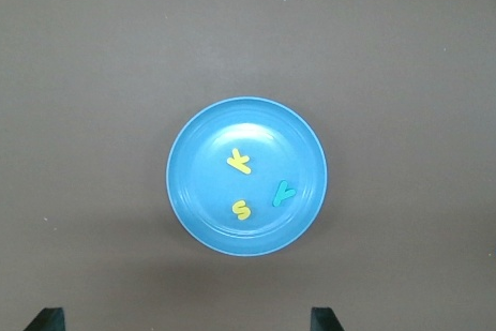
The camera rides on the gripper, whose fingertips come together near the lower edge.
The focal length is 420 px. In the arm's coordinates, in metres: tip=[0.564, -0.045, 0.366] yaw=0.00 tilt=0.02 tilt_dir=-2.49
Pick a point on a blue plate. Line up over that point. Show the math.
Blue plate: pixel (246, 166)
Going straight down, the gripper lands at: (212, 180)
Gap right in the picture ≈ 0.045 m
Gap up in the picture ≈ 0.017 m
Picture right, in the arm's axes = (cos(yaw), sin(yaw)) = (cos(0.00), sin(0.00)) = (1.000, 0.000)
Picture up, in the arm's axes = (-sin(yaw), cos(yaw)) = (0.000, 1.000)
Move = gap right × picture right + gap up × picture up = 0.045 × (1.000, 0.000) + 0.017 × (0.000, 1.000) = (0.045, 0.017) m
New position = tip + move = (0.564, -0.045) + (0.045, 0.017) = (0.609, -0.028) m
Distance to move = √(0.045² + 0.017²) = 0.048 m
Lined up before moving (within 0.02 m)? 0.048 ≥ 0.02, so no
